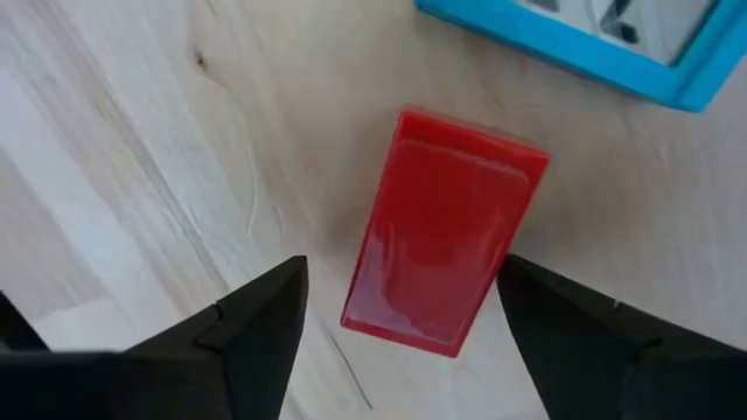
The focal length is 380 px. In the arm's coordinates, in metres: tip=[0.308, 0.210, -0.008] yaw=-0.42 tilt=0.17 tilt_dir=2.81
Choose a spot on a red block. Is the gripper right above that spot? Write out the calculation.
Red block: at (446, 230)
Going straight down, the gripper lands at: (408, 272)
Offset right in the image ≈ 0.010 m
Offset up in the image ≈ 0.020 m
Image right, in the arm's axes = (cos(yaw), sin(yaw)) = (cos(-0.42), sin(-0.42)) = (0.913, -0.408)
Image up, in the arm's axes = (-sin(yaw), cos(yaw)) = (0.408, 0.913)
Move = offset right * image right + offset up * image up = 0.010 * (0.913, -0.408) + 0.020 * (0.408, 0.913) = (0.017, 0.014) m
Target = tip + move = (0.308, 0.210) + (0.017, 0.014) = (0.325, 0.224) m
Distance to move = sqrt(0.017^2 + 0.014^2) = 0.022 m
Lined up (within 0.02 m)? 0.022 >= 0.02, so no
